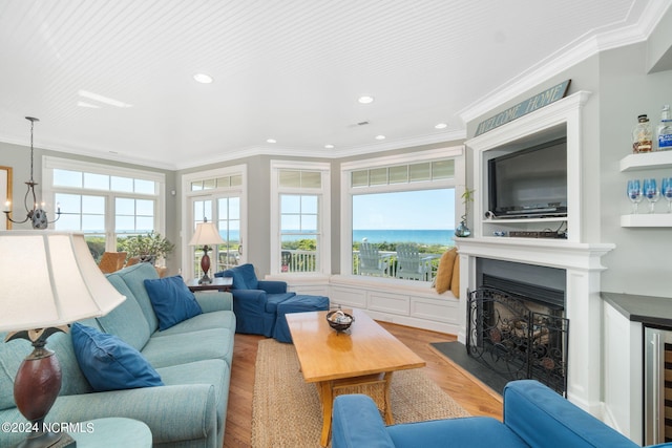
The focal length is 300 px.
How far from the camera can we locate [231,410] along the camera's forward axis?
2197 millimetres

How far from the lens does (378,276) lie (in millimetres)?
4770

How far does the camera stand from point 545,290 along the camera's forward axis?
2512 millimetres

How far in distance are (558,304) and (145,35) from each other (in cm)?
363

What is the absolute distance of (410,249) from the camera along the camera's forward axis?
14.8 ft

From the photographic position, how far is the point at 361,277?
479cm

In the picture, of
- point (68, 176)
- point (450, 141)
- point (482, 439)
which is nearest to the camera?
point (482, 439)

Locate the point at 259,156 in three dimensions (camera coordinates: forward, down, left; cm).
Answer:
(476, -108, 122)

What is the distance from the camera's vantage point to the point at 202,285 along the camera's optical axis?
360 centimetres

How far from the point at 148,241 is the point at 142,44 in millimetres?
4291

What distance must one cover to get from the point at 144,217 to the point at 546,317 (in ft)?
20.8

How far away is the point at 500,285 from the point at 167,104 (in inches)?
154

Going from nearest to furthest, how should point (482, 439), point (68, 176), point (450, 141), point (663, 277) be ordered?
point (482, 439)
point (663, 277)
point (450, 141)
point (68, 176)

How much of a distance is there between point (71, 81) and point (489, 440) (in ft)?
12.8

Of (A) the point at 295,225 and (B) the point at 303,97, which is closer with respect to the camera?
(B) the point at 303,97

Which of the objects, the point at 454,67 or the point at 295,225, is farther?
the point at 295,225

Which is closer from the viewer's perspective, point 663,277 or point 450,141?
point 663,277

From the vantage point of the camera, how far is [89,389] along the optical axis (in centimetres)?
142

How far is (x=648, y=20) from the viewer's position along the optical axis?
5.97 feet

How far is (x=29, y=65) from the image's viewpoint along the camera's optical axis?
234 centimetres

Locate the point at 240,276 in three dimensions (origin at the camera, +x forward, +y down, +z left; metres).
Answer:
(3.99, 0.71, 1.28)

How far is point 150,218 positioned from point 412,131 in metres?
5.07

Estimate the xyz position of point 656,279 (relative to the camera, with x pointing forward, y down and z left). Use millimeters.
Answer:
(1913, 359, -2072)
